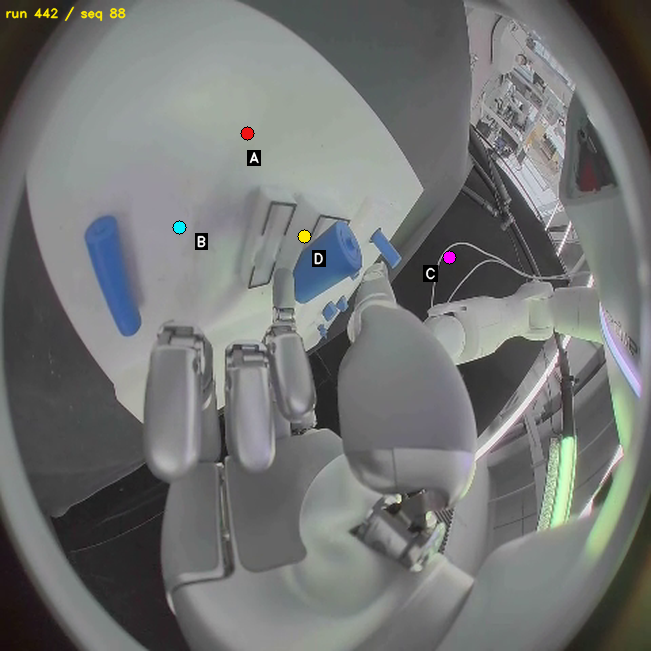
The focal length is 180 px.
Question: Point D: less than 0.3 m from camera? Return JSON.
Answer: {"result": true}

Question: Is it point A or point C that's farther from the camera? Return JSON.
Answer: {"result": "point C"}

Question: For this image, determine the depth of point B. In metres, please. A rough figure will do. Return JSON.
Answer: {"result_m": 0.07}

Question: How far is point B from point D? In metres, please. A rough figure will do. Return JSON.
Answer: {"result_m": 0.08}

